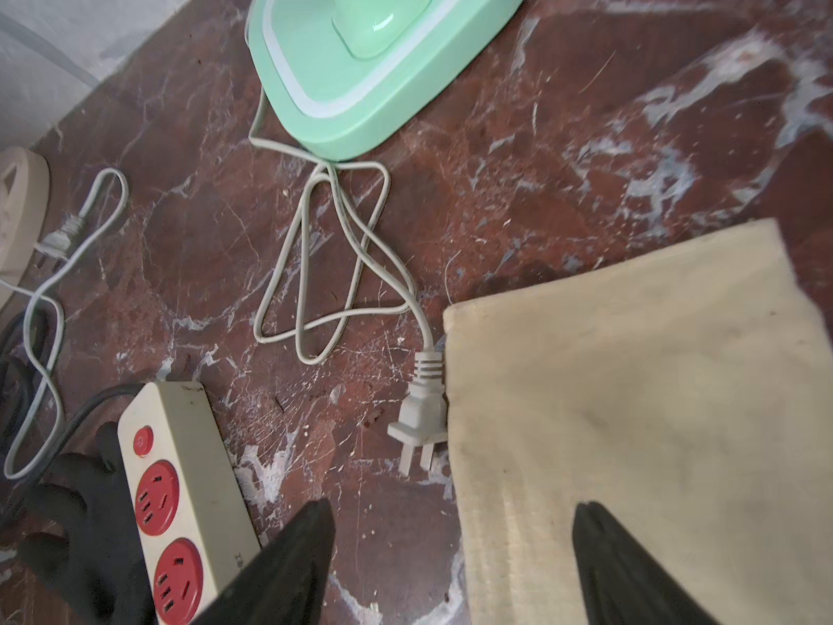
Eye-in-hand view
1. If the arm must stay on the far side of the cream work glove from the white plug, which side of the cream work glove should it be on, right or left?
right
2. If I put my fingers on the right side of the white plug, from the camera's view, are they between the white plug and the cream work glove?
yes
